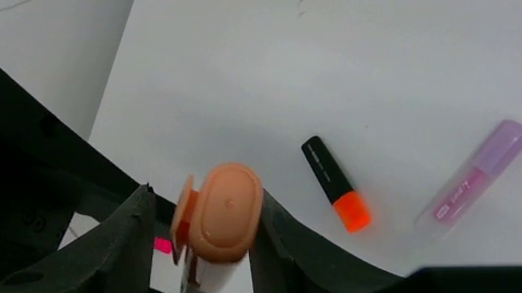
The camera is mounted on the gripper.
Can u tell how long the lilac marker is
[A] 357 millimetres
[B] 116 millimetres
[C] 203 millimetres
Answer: B
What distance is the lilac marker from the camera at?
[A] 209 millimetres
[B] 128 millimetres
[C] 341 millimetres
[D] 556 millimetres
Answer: C
